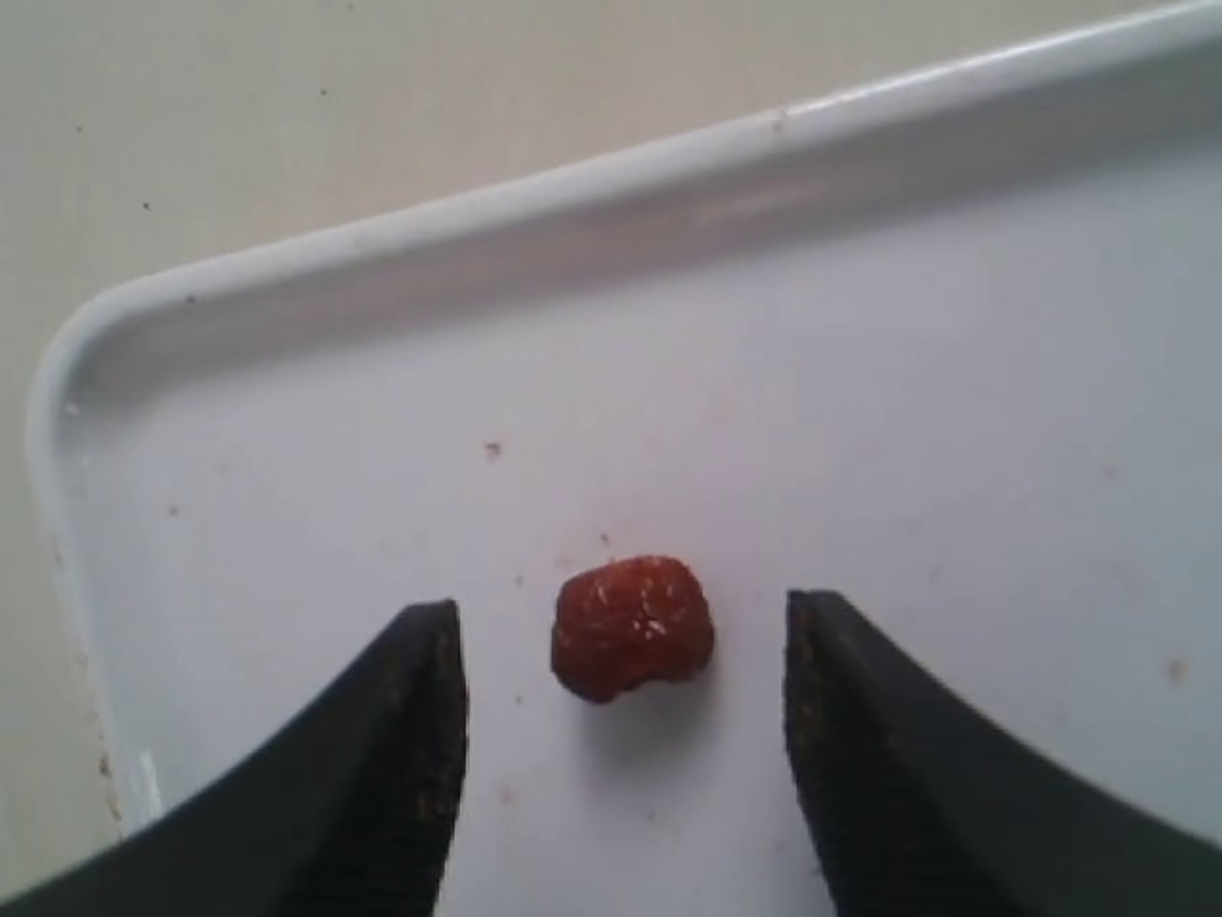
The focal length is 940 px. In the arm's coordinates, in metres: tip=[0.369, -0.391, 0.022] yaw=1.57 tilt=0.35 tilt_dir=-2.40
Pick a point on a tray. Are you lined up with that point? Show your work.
Tray: at (875, 342)
Going straight down, the gripper lands at: (641, 632)
Error right in the image ~ 0.031 m
Error up in the image ~ 0.040 m
Image right, in the arm's axes = (cos(yaw), sin(yaw)) = (cos(1.57), sin(1.57)) = (0.001, 1.000)
Image up, in the arm's axes = (-sin(yaw), cos(yaw)) = (-1.000, 0.001)
Move = error right * image right + error up * image up = 0.031 * (0.001, 1.000) + 0.040 * (-1.000, 0.001) = (-0.040, 0.031) m
Goal = tip + move = (0.369, -0.391) + (-0.040, 0.031) = (0.329, -0.360) m
Length of the move = sqrt((-0.040)**2 + 0.031**2) = 0.051 m
Lined up (within 0.02 m)? 0.051 >= 0.02, so no
